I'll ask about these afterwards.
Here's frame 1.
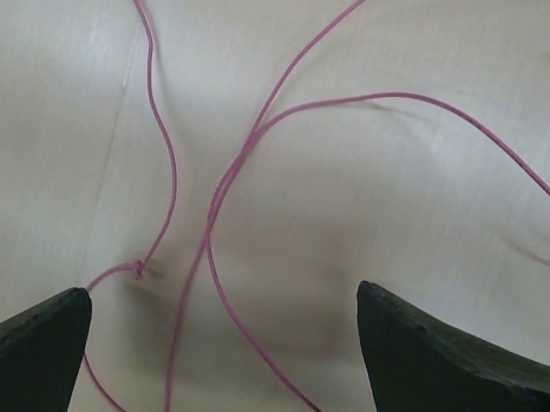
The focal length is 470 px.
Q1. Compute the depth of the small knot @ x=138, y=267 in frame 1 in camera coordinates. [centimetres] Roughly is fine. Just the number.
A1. 17

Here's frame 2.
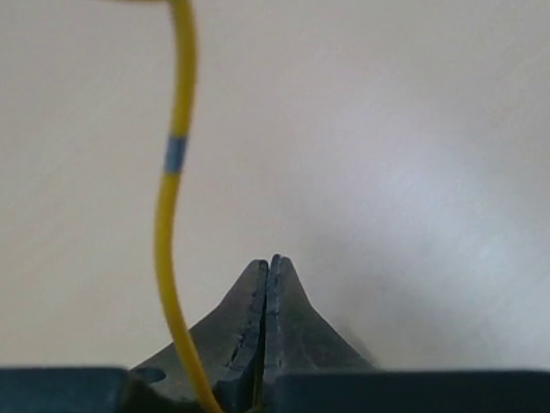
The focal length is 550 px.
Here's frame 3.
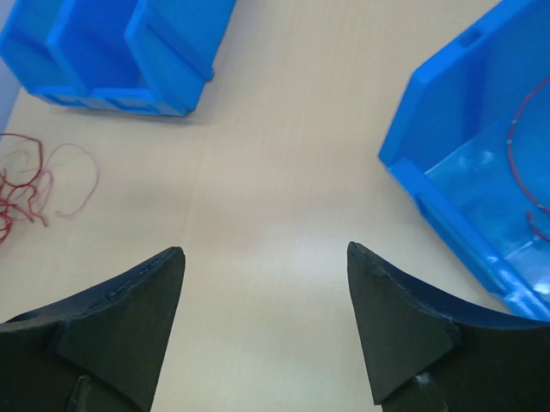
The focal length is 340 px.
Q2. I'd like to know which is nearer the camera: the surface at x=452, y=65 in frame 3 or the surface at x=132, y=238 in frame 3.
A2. surface at x=452, y=65 in frame 3

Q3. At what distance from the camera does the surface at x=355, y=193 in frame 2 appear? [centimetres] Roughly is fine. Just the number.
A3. 19

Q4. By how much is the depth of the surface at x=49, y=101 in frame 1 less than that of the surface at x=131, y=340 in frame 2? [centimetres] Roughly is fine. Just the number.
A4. 4

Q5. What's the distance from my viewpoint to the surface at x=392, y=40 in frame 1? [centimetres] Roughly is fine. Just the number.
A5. 16

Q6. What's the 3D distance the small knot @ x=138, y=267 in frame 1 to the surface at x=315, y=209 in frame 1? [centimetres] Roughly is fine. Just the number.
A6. 7

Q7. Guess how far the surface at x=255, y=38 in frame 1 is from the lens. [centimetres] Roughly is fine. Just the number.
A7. 16

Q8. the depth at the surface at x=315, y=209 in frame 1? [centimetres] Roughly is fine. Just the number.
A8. 16

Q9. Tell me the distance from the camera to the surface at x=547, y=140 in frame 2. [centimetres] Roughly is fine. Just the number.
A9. 17

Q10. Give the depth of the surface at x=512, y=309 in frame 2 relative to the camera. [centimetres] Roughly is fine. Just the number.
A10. 15

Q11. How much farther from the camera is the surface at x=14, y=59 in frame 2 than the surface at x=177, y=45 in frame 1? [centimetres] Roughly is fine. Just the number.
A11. 15

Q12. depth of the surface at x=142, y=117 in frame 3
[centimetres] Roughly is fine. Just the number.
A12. 45

